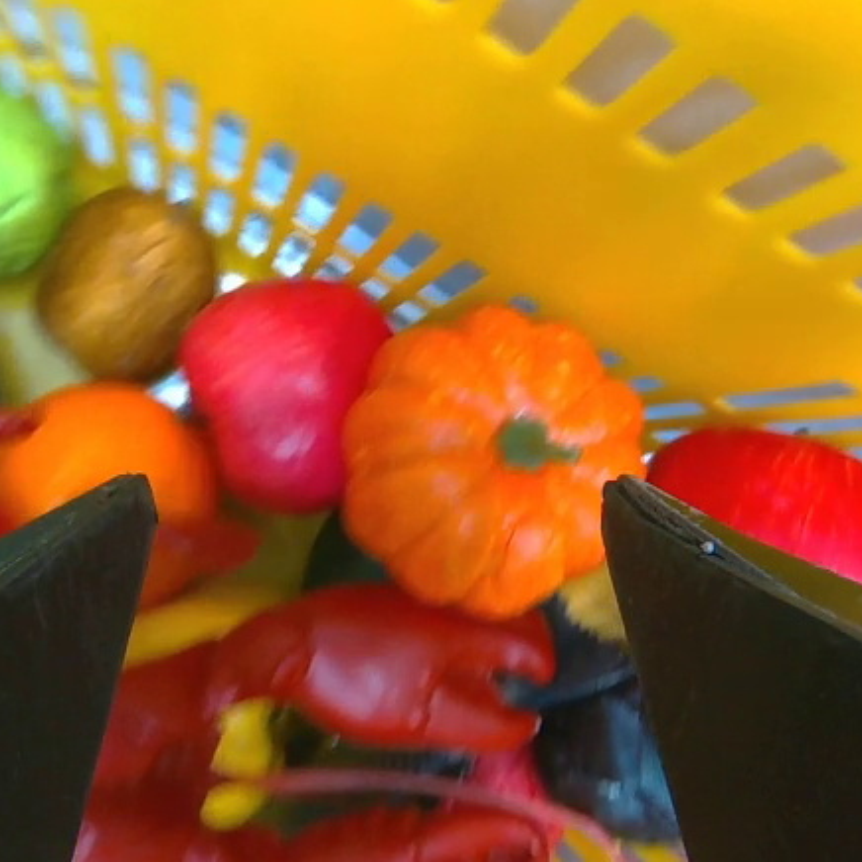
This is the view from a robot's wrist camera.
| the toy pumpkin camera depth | 0.185 meters. |
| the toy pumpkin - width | 0.074 meters. |
